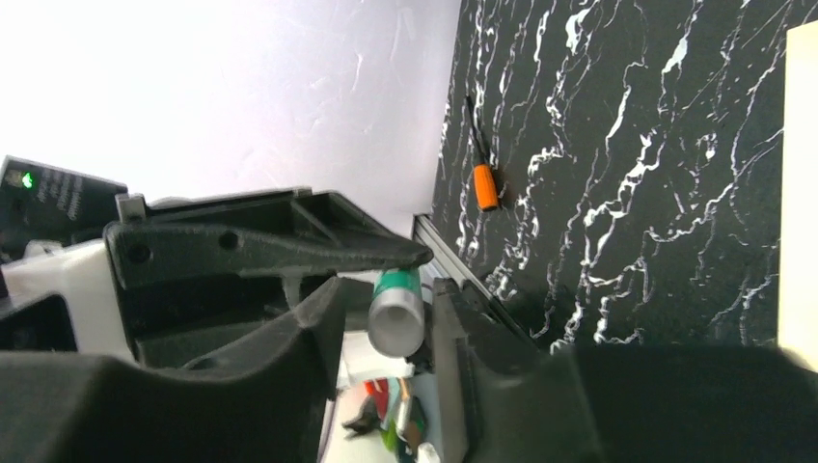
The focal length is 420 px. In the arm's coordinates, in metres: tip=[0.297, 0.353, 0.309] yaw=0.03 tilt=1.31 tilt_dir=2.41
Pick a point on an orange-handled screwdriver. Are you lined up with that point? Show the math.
Orange-handled screwdriver: pixel (484, 184)
Spot straight below the gripper: (387, 285)
Error right in the picture: about -0.364 m (measured in the arm's xy plane; from this camera angle, the point appears right of the landing spot)
Error up in the picture: about 0.026 m
Picture right, in the arm's axes = (cos(yaw), sin(yaw)) = (cos(0.03), sin(0.03)) = (1.000, 0.030)
Picture up, in the arm's axes = (-sin(yaw), cos(yaw)) = (-0.030, 1.000)
Move = error right * picture right + error up * picture up = -0.364 * (1.000, 0.030) + 0.026 * (-0.030, 1.000) = (-0.365, 0.015) m
New position = tip + move = (0.297, 0.353) + (-0.365, 0.015) = (-0.068, 0.368) m
Length of the move = sqrt((-0.365)^2 + 0.015^2) = 0.365 m
Lined up (within 0.02 m)? 0.365 >= 0.02, so no
